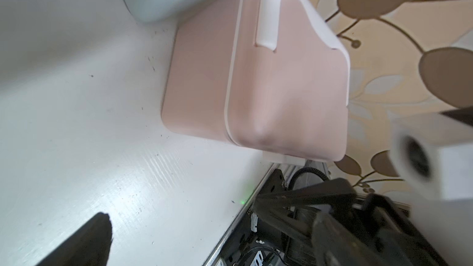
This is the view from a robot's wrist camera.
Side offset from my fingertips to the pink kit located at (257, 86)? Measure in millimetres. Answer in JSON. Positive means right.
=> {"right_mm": 35}
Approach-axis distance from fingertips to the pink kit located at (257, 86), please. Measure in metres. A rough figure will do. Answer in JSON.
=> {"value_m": 0.09}
